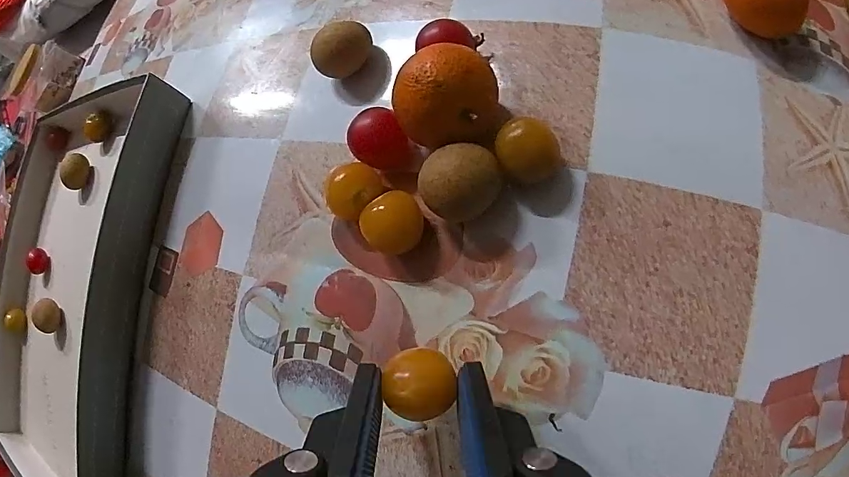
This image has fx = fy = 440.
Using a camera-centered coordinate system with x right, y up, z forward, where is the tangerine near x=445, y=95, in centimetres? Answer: (0.9, 5.3, 12.8)
